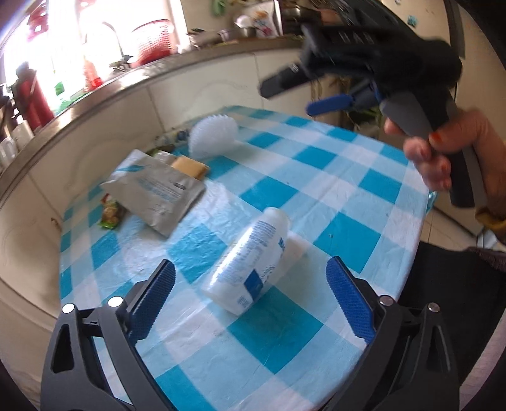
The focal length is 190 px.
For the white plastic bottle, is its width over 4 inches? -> nope
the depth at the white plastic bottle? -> 5.3 inches
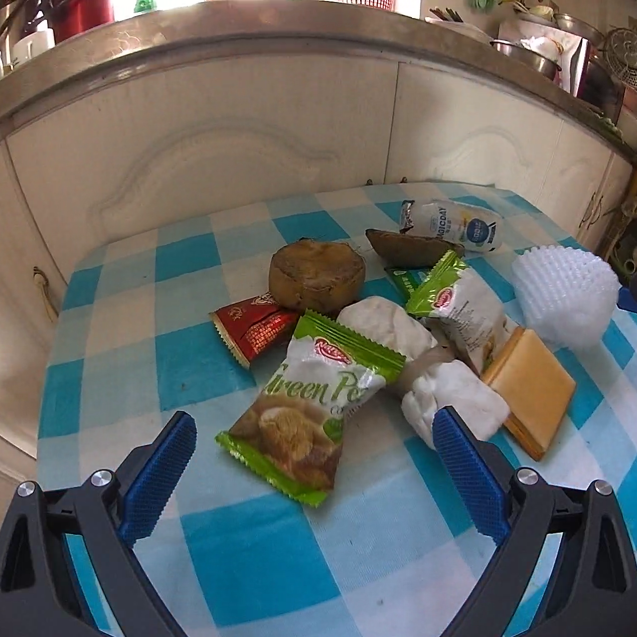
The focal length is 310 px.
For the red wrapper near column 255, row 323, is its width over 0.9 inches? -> yep
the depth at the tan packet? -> 5.4 inches
